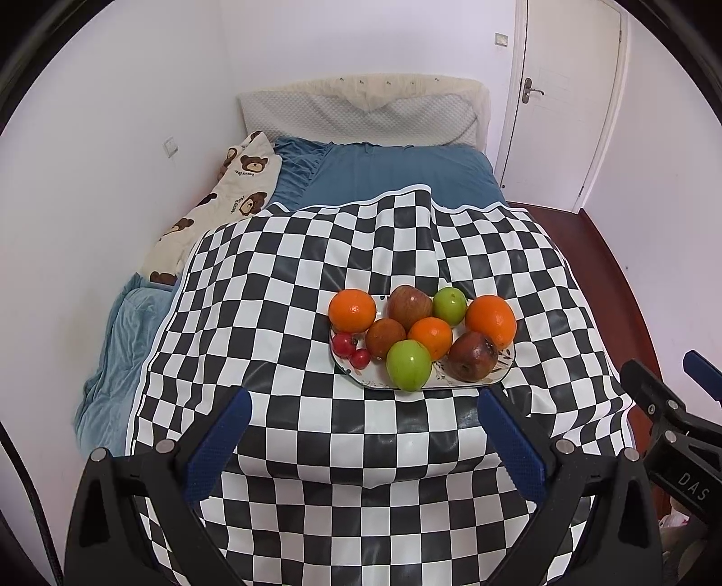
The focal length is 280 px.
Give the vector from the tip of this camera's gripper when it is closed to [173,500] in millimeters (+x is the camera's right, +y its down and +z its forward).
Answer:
(-48, 15, -86)

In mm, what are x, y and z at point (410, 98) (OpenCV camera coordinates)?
(282, -1211, 1269)

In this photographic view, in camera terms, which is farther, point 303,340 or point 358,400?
point 303,340

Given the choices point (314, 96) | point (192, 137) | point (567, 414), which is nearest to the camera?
point (567, 414)

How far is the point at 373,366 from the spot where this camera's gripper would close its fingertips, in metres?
0.244

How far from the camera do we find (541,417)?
300 millimetres

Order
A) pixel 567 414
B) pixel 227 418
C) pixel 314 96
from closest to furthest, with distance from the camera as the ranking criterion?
pixel 227 418 → pixel 567 414 → pixel 314 96

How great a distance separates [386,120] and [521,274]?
1441 mm

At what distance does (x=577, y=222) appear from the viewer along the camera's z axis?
175.4cm

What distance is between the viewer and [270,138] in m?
1.519

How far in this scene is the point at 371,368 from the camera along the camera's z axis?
36.8 centimetres

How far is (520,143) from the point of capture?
4.796 feet

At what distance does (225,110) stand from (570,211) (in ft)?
8.999

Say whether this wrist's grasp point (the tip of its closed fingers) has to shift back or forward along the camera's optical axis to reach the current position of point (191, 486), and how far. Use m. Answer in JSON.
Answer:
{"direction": "back", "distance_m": 0.072}

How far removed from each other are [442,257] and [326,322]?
0.232 m

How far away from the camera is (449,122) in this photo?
1351mm

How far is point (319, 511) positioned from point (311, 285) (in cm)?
33.4

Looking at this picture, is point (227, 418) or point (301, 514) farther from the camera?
point (301, 514)

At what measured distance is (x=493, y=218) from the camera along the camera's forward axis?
51.0 centimetres

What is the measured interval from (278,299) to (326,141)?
1556 mm

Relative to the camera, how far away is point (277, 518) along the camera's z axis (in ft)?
0.919

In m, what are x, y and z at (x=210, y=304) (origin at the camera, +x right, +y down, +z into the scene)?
(-0.258, -0.003, 0.421)

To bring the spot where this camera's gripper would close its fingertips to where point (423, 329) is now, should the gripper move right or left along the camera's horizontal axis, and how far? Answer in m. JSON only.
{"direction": "right", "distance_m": 0.080}

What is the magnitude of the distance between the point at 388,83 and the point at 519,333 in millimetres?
1577

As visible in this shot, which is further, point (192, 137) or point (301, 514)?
point (192, 137)

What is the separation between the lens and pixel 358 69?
1.199 meters

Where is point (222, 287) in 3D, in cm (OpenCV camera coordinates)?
(-22.8, -2.9, 41.3)
